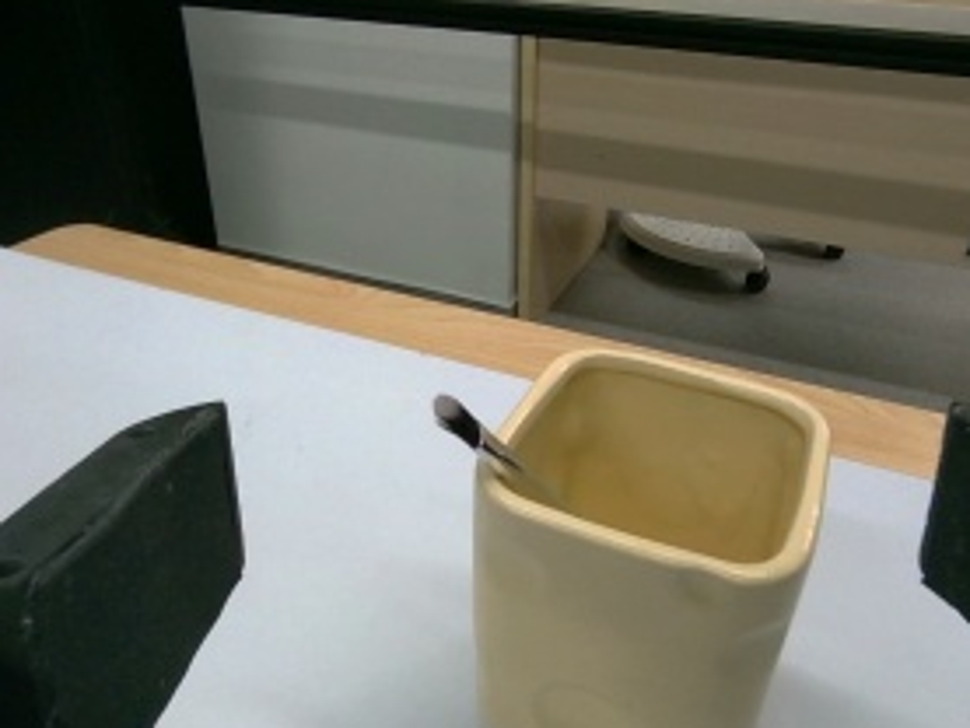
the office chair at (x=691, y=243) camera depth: 1840 mm
